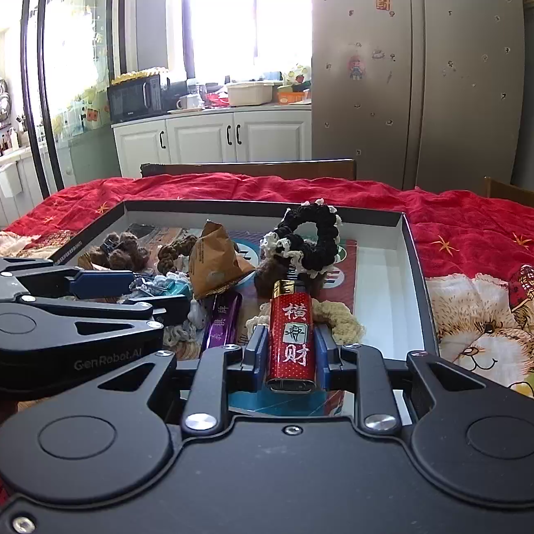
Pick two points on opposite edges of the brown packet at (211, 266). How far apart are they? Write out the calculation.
True size ~ 3.8 cm
Endpoints: (194, 244), (228, 287)
Size in the image = sqrt((228 - 194)**2 + (287 - 244)**2) = 55 px
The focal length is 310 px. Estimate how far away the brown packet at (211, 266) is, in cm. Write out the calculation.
Distance from the camera = focal length * true size / size in the image = 310 * 3.8 / 55 = 21.4 cm
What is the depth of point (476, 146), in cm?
104.5
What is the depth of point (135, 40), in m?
1.629
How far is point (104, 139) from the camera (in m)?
1.774
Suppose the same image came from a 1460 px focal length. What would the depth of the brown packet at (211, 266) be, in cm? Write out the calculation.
Distance from the camera = focal length * true size / size in the image = 1460 * 3.8 / 55 = 100.9 cm
